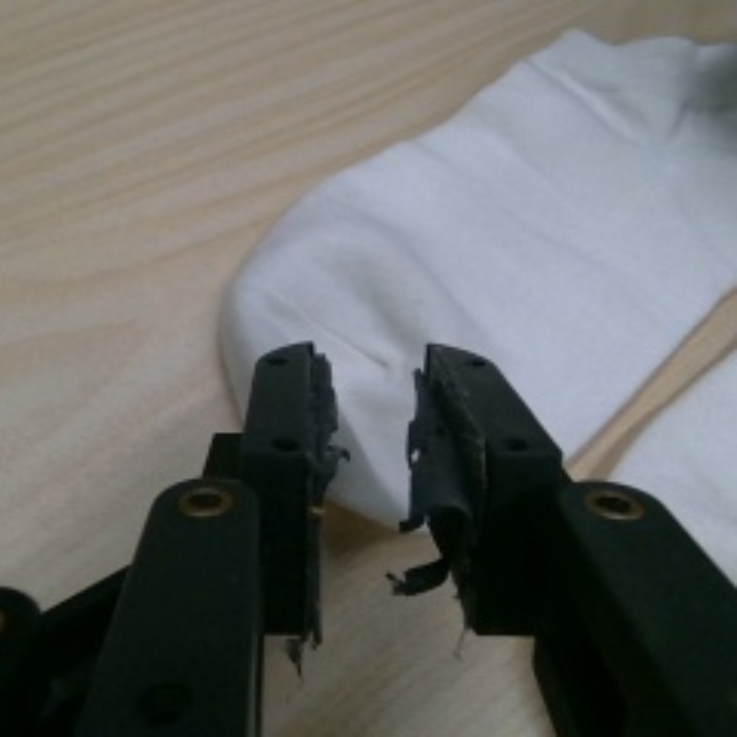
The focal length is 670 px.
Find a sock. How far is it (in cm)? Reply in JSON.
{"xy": [542, 237], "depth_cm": 16.4}
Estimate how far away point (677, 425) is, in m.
0.142
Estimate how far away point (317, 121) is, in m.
0.171
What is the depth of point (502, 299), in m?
0.152
